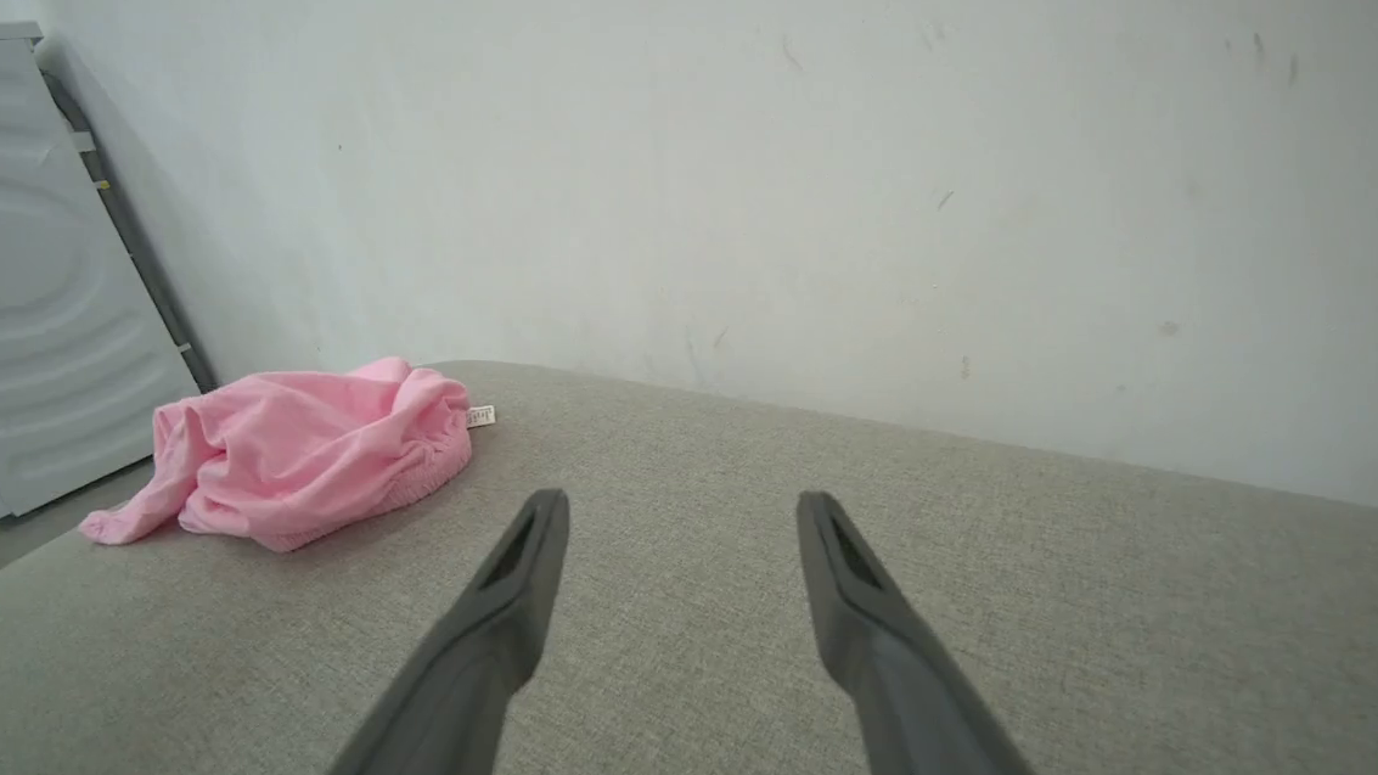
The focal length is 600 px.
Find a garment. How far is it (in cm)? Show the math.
Pixel: (301, 451)
Endpoints: (262, 373), (284, 551)
Apparent size = √((284 − 262)² + (551 − 373)²) = 179 px
Real size ≈ 9.9 cm
Depth = focal length × real size ÷ apparent size = 600 × 9.9 ÷ 179 = 33.2 cm
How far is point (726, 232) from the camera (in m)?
0.535
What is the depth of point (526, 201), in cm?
64.8
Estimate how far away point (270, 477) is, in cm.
29.7
